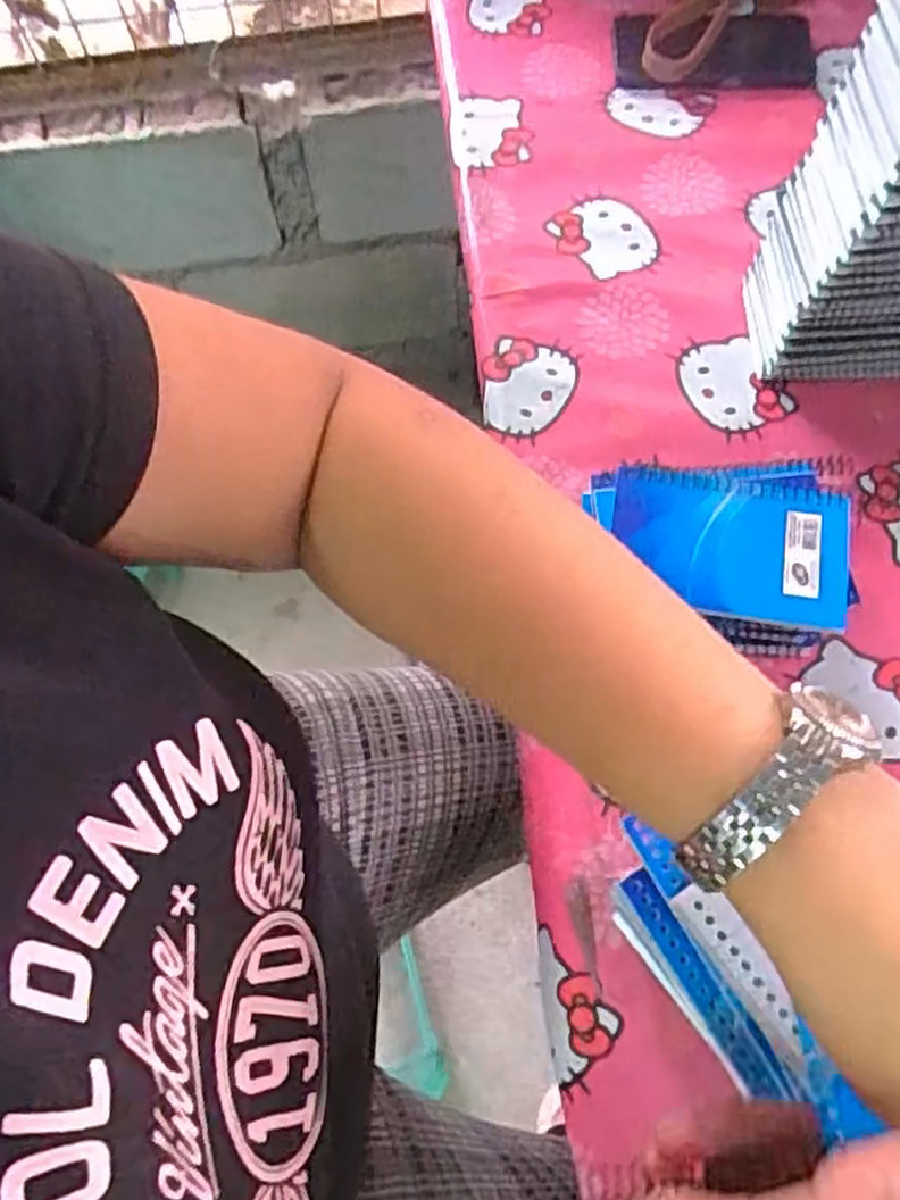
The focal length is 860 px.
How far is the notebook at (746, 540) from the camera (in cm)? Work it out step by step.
Opposite edges: (611, 526), (848, 566)
Physical span ≈ 13.7 cm
Span in pixels = sqrt((848 - 611)^2 + (566 - 526)^2) = 240 px
Distance from the camera = focal length * physical span / span in pixels = 860 * 13.7 / 240 = 49.1 cm
